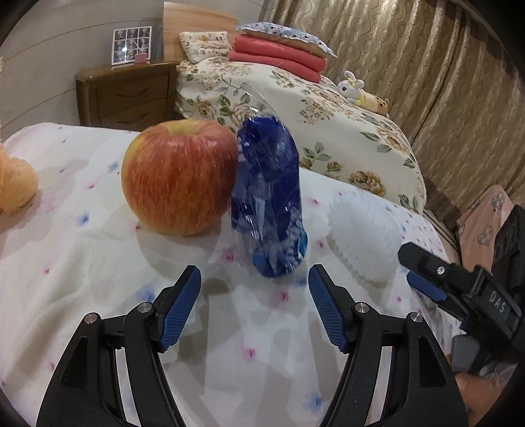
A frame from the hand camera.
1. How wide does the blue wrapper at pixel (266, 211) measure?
Approximately 3.8 centimetres.
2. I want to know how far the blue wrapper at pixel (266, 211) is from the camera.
It's roughly 10.7 centimetres from the lens.
